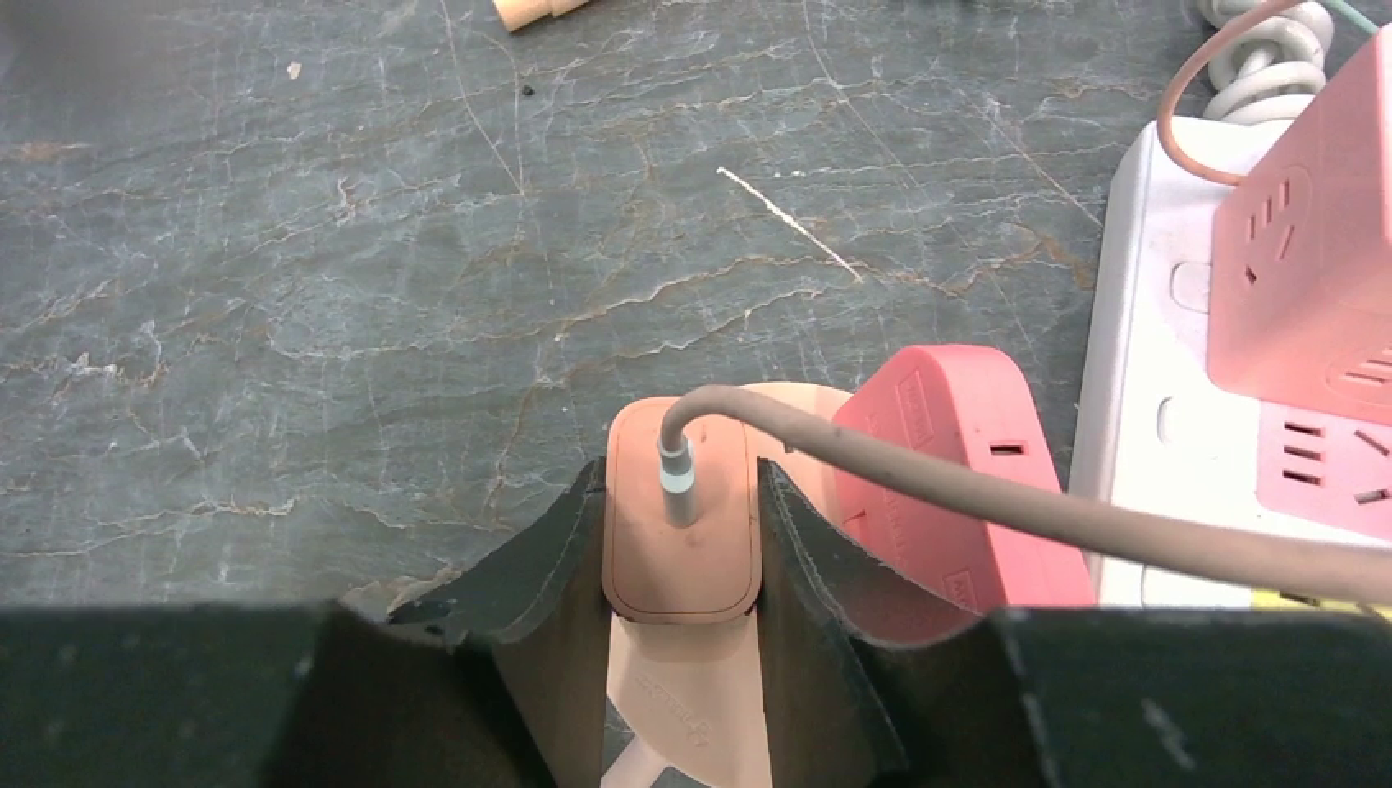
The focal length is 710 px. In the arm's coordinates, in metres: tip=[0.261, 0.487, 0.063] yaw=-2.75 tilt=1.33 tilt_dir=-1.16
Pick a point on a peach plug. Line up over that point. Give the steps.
Peach plug: at (682, 567)
Going straight down, the gripper lands at: (687, 477)
Gap right in the image ≈ 0.001 m
Gap up in the image ≈ -0.023 m
Image right, in the arm's axes = (cos(yaw), sin(yaw)) = (cos(-2.75), sin(-2.75)) = (-0.924, -0.382)
Image up, in the arm's axes = (-sin(yaw), cos(yaw)) = (0.382, -0.924)
Move = gap right × image right + gap up × image up = 0.001 × (-0.924, -0.382) + (-0.023) × (0.382, -0.924) = (-0.010, 0.021) m
New position = tip + move = (0.261, 0.487) + (-0.010, 0.021) = (0.251, 0.508) m
Length of the move = √((-0.010)² + 0.021²) = 0.023 m
Lined up before moving (within 0.02 m)? 0.023 ≥ 0.02, so no
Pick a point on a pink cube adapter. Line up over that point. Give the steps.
Pink cube adapter: at (1315, 265)
Going straight down, the gripper lands at: (687, 477)
Gap right in the image ≈ 0.131 m
Gap up in the image ≈ 0.036 m
Image right, in the arm's axes = (cos(yaw), sin(yaw)) = (cos(-2.75), sin(-2.75)) = (-0.924, -0.382)
Image up, in the arm's axes = (-sin(yaw), cos(yaw)) = (0.382, -0.924)
Move = gap right × image right + gap up × image up = 0.131 × (-0.924, -0.382) + 0.036 × (0.382, -0.924) = (-0.107, -0.083) m
New position = tip + move = (0.261, 0.487) + (-0.107, -0.083) = (0.154, 0.404) m
Length of the move = √((-0.107)² + (-0.083)²) = 0.135 m
Lined up before moving (within 0.02 m)? 0.135 ≥ 0.02, so no
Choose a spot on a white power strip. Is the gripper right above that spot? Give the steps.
White power strip: at (1149, 378)
Going straight down, the gripper lands at: (687, 477)
Gap right in the image ≈ 0.116 m
Gap up in the image ≈ 0.031 m
Image right, in the arm's axes = (cos(yaw), sin(yaw)) = (cos(-2.75), sin(-2.75)) = (-0.924, -0.382)
Image up, in the arm's axes = (-sin(yaw), cos(yaw)) = (0.382, -0.924)
Move = gap right × image right + gap up × image up = 0.116 × (-0.924, -0.382) + 0.031 × (0.382, -0.924) = (-0.095, -0.073) m
New position = tip + move = (0.261, 0.487) + (-0.095, -0.073) = (0.166, 0.414) m
Length of the move = √((-0.095)² + (-0.073)²) = 0.120 m
Lined up (within 0.02 m)? 0.120 ≥ 0.02, so no
